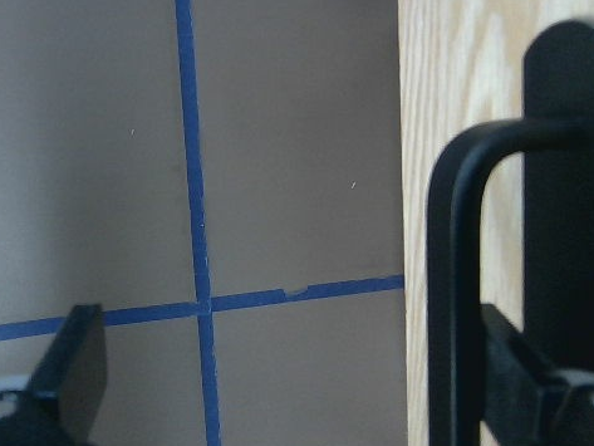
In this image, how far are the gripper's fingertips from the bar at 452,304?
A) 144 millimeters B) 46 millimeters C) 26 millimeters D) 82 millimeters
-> B
